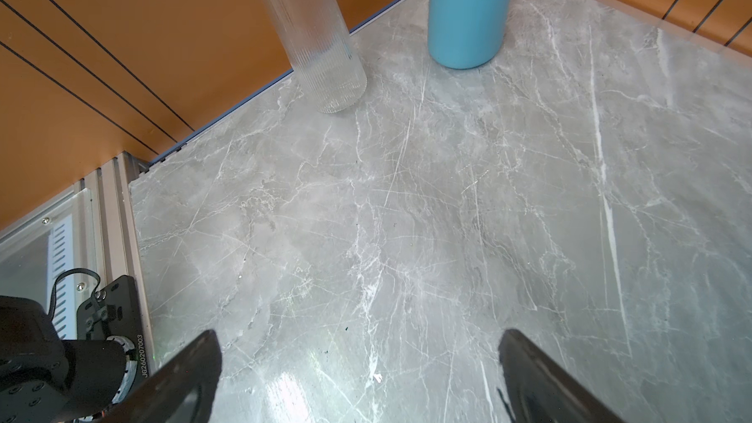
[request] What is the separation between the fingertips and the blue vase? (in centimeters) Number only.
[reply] 34.5
